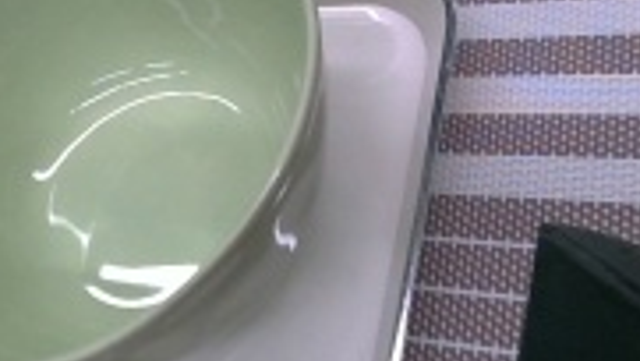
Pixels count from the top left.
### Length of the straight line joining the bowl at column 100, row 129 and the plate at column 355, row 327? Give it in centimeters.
They're about 10.4 cm apart.

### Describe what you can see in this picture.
A shiny, pale green bowl sits on a light-coloured tray or plate with rounded corners. To the right is a woven surface with brown and whitish stripes. A dark object pokes into view at the lower right.

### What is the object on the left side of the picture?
It is a glossy bowl with a light green inside.

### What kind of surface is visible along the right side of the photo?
A striped, woven mat or cloth

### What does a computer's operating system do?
It manages the computer's hardware and lets other programs run on it.

